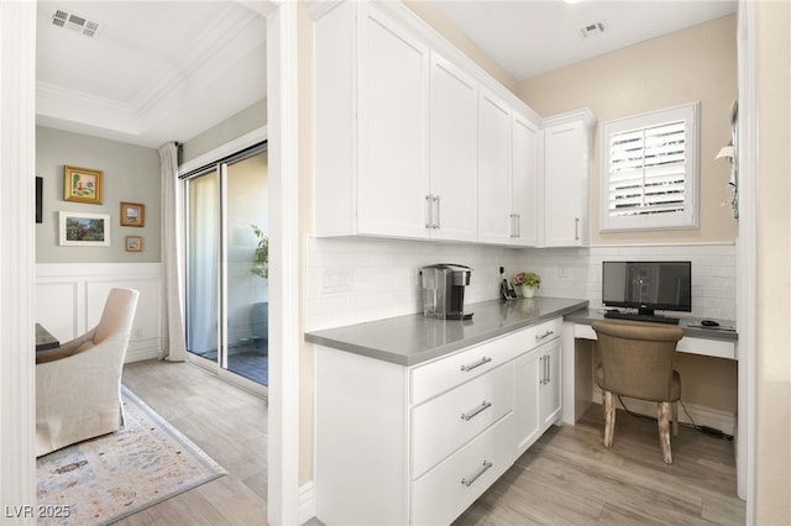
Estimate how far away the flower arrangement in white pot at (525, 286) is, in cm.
355.9
